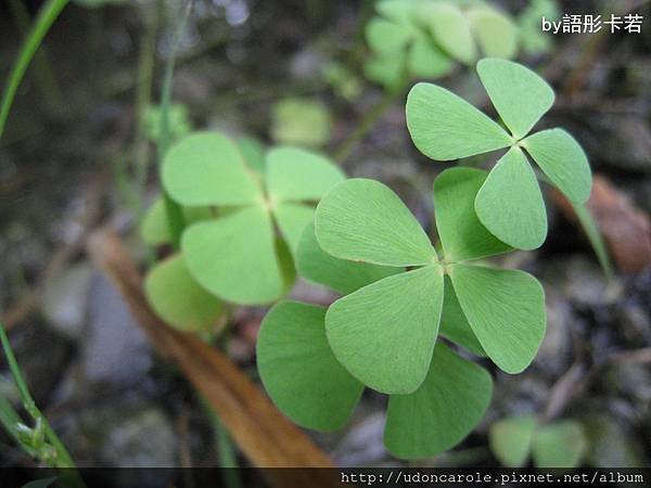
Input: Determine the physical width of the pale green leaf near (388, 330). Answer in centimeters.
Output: Approximately 1.4 centimetres.
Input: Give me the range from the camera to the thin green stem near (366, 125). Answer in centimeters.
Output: Approximately 14.4 centimetres.
